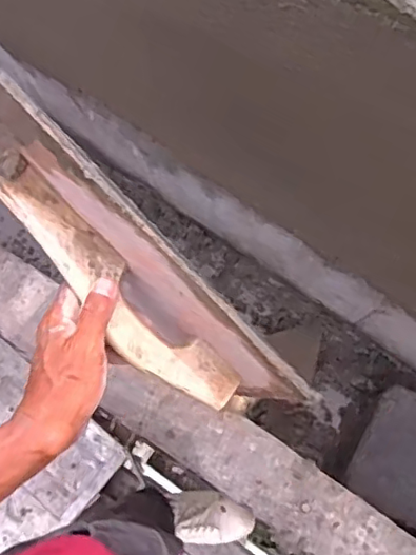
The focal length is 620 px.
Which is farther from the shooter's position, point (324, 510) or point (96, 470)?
point (96, 470)

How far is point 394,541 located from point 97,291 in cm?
45.4

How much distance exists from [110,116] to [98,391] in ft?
1.677

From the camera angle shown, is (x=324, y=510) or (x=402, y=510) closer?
(x=324, y=510)

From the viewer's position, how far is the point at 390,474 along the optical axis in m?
0.888

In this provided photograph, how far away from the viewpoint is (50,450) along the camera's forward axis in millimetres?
454

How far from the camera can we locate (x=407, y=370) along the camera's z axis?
3.272ft

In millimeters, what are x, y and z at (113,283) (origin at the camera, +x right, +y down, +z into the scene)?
(-76, 5, 504)

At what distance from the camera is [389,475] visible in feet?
2.915

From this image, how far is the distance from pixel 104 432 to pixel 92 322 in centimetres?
92.8

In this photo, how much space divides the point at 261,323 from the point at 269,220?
25.8cm

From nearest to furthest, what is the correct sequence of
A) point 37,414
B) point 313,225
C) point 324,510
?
point 37,414, point 324,510, point 313,225

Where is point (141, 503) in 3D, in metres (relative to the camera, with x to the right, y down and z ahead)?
(-0.112, 0.382, 1.039)

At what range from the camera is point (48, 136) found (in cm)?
43.0

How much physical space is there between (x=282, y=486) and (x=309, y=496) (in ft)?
0.105

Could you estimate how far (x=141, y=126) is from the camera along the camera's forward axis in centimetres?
84.0

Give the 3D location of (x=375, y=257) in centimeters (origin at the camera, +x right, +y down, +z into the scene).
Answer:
(20.7, -2.5, 76.6)

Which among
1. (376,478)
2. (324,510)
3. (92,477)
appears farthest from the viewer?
(92,477)

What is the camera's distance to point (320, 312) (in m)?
1.016

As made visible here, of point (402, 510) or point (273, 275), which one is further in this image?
point (273, 275)

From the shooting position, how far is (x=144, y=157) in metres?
0.935

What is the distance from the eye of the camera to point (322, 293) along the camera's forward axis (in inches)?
36.68

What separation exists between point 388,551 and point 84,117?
28.07 inches
